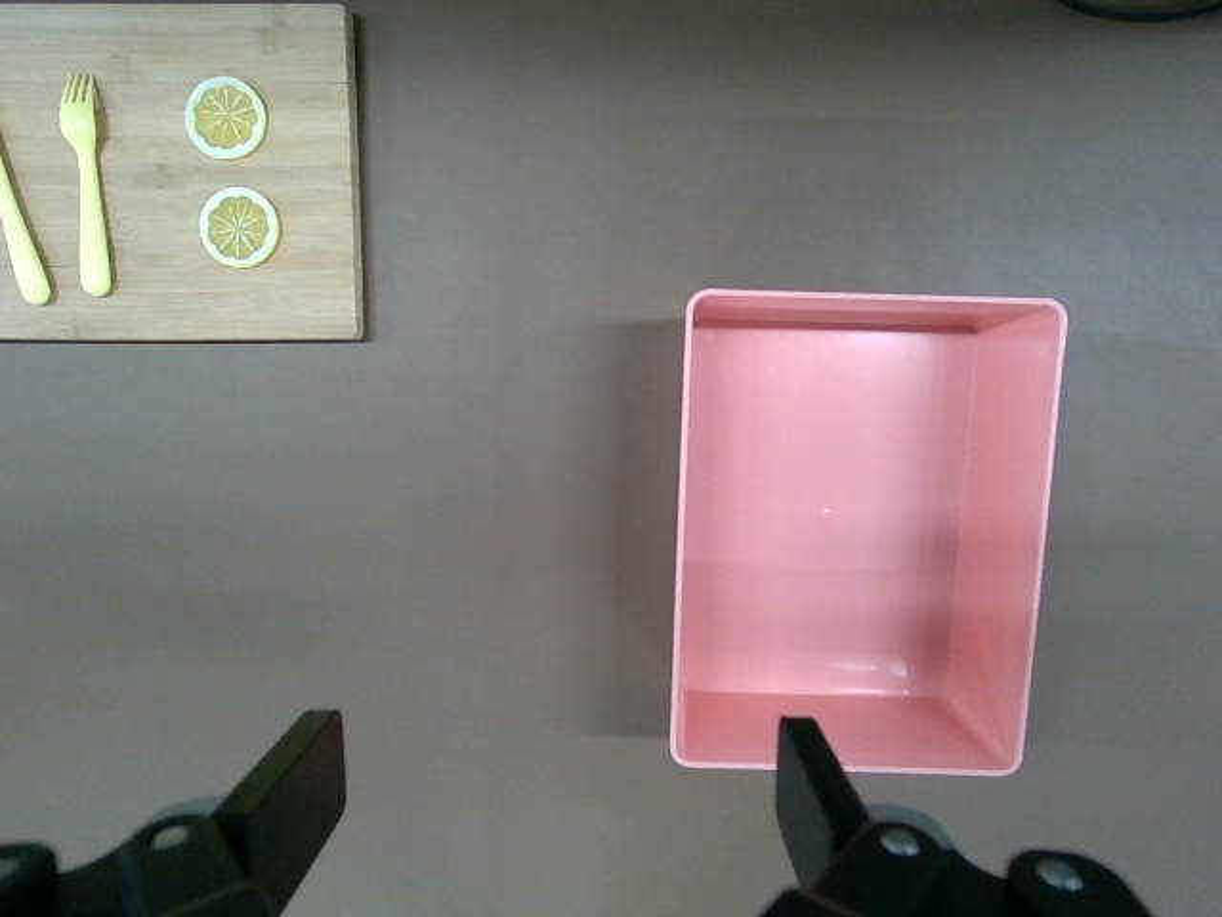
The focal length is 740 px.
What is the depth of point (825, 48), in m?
0.539
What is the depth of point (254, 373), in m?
0.577
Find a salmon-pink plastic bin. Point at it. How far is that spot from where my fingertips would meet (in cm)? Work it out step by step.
Where the fingertips would meet: pixel (567, 730), depth ≈ 16.4 cm
Salmon-pink plastic bin: pixel (863, 526), depth ≈ 58.3 cm
Forward = object depth − fingertip depth = 58.3 − 16.4 = 41.9 cm
Right of the fingertips ≈ 20.7 cm
Down from the fingertips ≈ -0.9 cm
Total distance = √(forward² + right² + down²) = √(41.9² + 20.7² + (-0.9)²) = 46.7 cm
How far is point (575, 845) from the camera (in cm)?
62.2
